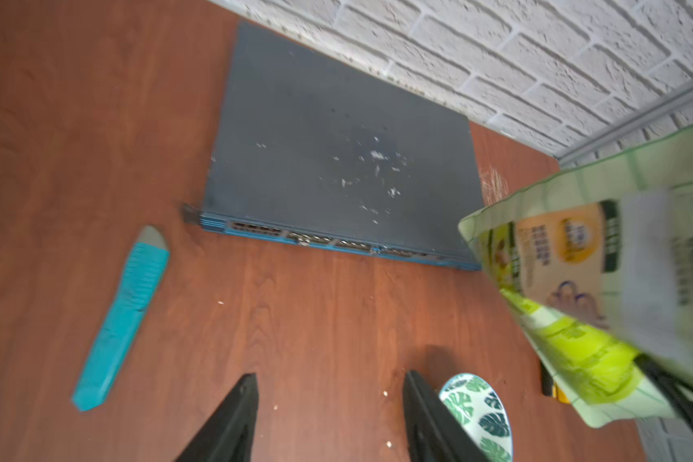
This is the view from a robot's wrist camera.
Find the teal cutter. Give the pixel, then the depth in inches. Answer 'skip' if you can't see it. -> (122,314), 10.2in
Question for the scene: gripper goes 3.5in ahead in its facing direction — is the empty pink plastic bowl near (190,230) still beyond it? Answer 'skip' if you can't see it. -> skip
